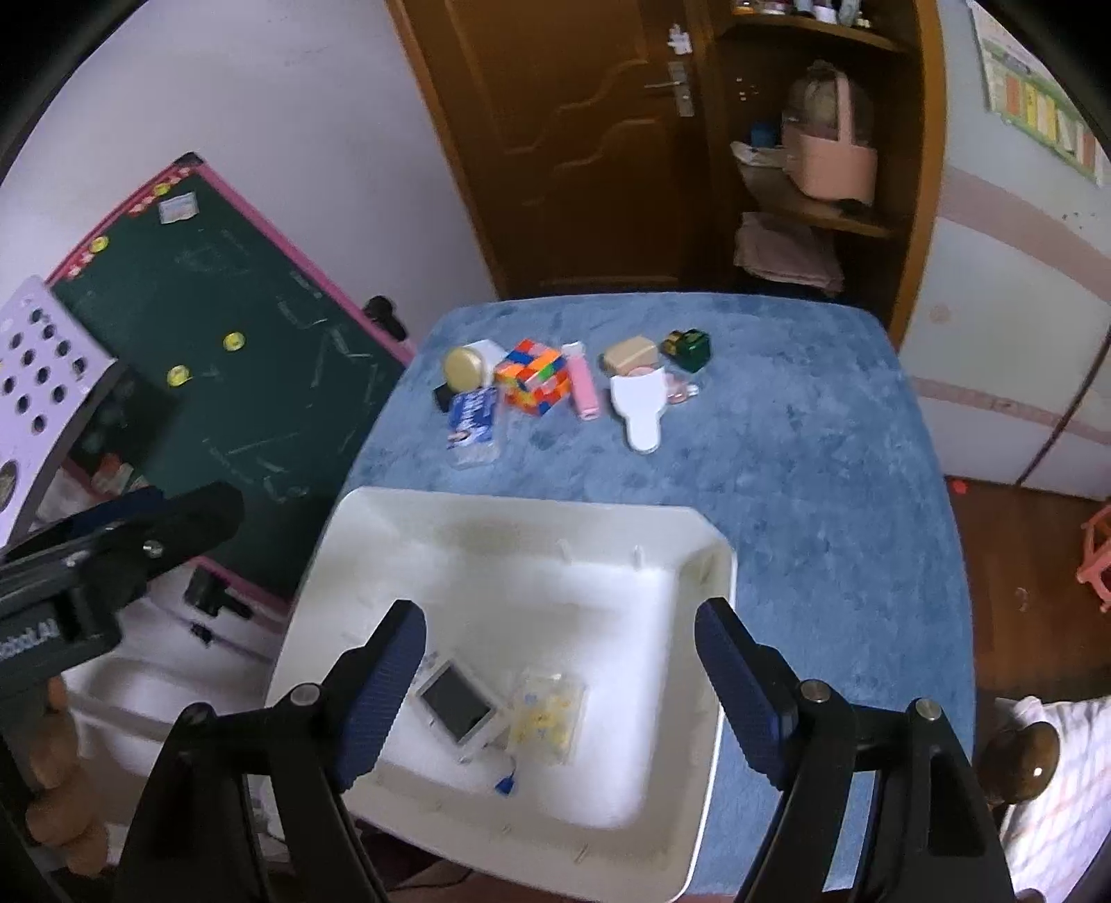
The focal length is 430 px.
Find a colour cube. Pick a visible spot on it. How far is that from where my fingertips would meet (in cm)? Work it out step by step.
Where the fingertips would meet: pixel (565, 609), depth ~ 12.9 cm
Colour cube: pixel (534, 377), depth ~ 41.3 cm
Forward = object depth - fingertip depth = 41.3 - 12.9 = 28.4 cm
Right of the fingertips ~ -2.8 cm
Down from the fingertips ~ -14.9 cm
Total distance = sqrt(forward**2 + right**2 + down**2) = sqrt(28.4**2 + (-2.8)**2 + (-14.9)**2) = 32.2 cm
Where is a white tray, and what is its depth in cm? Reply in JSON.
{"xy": [596, 594], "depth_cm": 32.9}
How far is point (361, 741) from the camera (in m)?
0.067
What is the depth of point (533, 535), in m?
0.326
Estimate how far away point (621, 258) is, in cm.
132.8
